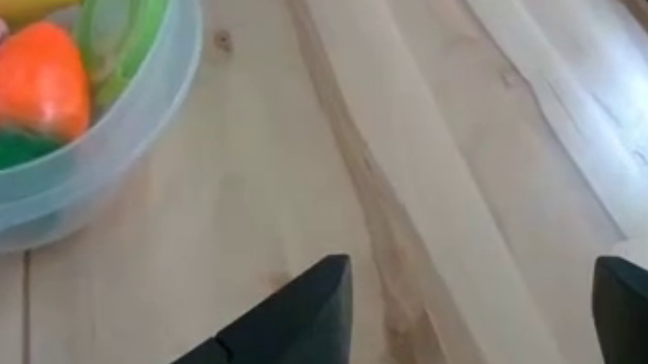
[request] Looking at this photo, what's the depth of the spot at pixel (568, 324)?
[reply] Approximately 23.8 centimeters.
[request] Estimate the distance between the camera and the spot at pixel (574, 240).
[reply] It's about 26.4 centimeters away.
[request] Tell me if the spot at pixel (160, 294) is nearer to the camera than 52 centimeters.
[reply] yes
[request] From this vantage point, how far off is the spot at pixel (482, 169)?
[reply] It's about 28.5 centimeters away.
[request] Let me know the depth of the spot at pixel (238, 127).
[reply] About 28.8 centimeters from the camera.
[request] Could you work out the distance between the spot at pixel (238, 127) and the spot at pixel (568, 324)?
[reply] The distance is about 16.4 centimeters.
